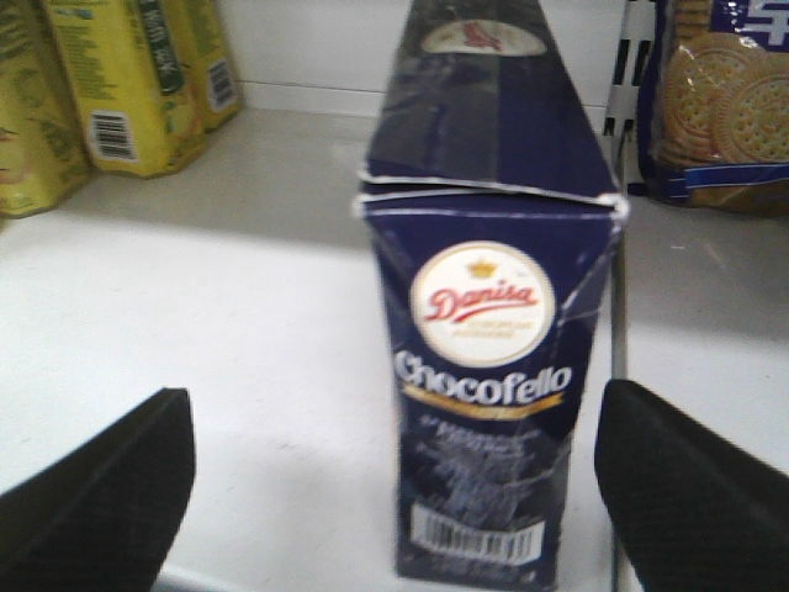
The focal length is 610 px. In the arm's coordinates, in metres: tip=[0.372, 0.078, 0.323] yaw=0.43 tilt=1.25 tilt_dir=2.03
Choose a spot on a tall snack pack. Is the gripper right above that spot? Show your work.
Tall snack pack: pixel (491, 204)
Spot straight below the gripper: (402, 521)
Offset right in the picture: about 0.018 m
Offset up in the picture: about 0.007 m
Picture right, in the arm's axes = (cos(yaw), sin(yaw)) = (cos(0.43), sin(0.43)) = (0.909, 0.417)
Picture up, in the arm's axes = (-sin(yaw), cos(yaw)) = (-0.417, 0.909)
Move = offset right * picture right + offset up * picture up = 0.018 * (0.909, 0.417) + 0.007 * (-0.417, 0.909) = (0.013, 0.014) m
Target = tip + move = (0.372, 0.078) + (0.013, 0.014) = (0.385, 0.092) m
Distance to move = sqrt(0.013^2 + 0.014^2) = 0.019 m
Lined up (within 0.02 m)? 0.019 < 0.02, so yes
